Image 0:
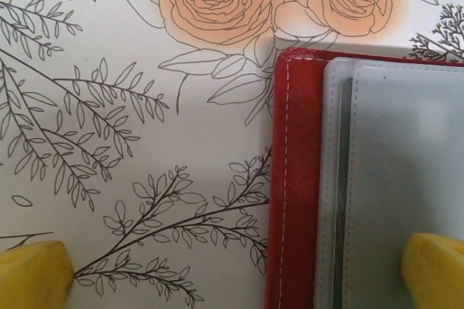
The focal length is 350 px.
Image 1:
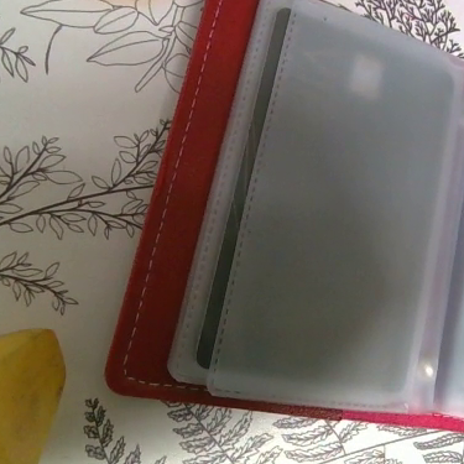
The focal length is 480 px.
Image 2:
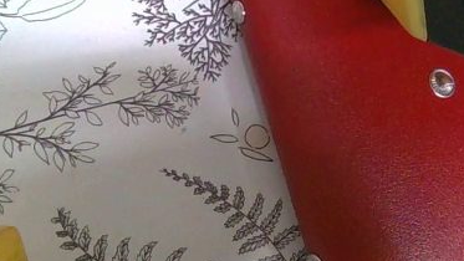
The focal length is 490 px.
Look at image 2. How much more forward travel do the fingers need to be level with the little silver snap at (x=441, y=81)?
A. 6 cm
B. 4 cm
A.
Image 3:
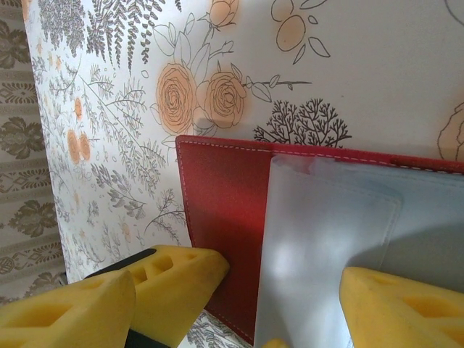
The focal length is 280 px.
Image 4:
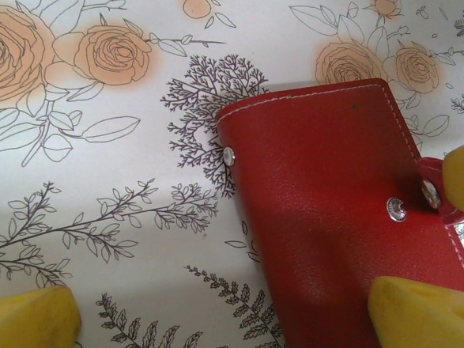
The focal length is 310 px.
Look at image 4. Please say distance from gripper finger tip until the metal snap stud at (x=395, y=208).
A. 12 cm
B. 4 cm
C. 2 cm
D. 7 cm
D.
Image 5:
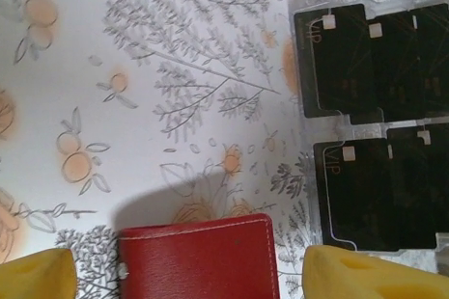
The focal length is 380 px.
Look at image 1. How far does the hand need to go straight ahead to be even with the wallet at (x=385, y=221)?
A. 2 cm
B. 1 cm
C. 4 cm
C.
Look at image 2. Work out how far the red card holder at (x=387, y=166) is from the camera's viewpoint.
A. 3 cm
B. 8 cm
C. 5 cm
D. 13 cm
D.
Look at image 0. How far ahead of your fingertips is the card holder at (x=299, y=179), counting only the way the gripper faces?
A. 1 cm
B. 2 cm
A.
